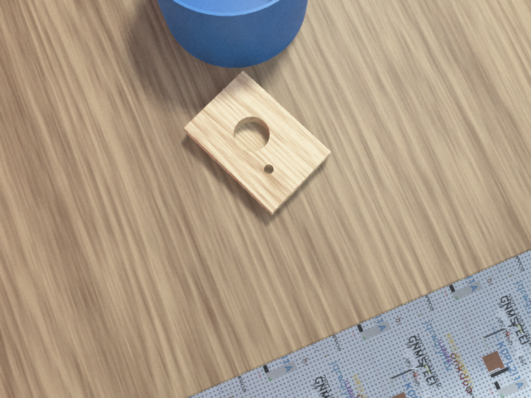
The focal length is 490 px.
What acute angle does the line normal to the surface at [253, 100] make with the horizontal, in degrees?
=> 90°
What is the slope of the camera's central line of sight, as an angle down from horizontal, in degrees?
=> 82°
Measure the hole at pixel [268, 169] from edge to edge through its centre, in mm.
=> 10 mm
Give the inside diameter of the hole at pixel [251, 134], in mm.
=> 37 mm
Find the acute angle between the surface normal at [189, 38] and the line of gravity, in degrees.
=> 89°
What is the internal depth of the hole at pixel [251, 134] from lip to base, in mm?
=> 19 mm
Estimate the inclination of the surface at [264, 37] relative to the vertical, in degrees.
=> 0°
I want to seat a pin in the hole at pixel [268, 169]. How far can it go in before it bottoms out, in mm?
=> 11 mm
